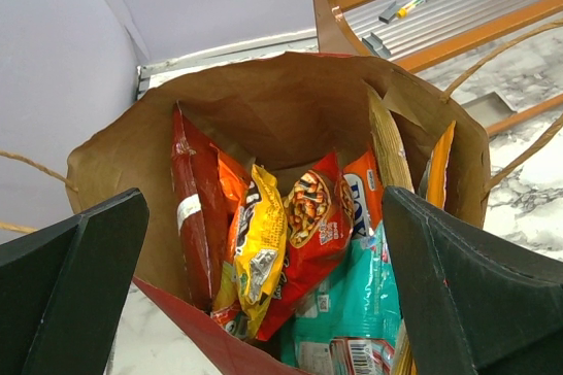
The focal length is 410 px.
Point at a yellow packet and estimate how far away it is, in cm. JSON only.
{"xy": [262, 217], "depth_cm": 30.0}
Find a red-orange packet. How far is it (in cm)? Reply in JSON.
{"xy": [319, 201], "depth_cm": 30.4}
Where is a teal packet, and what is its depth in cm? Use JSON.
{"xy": [339, 338], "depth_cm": 25.8}
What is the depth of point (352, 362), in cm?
24.6
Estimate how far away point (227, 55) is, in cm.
71.2
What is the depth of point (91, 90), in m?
0.55
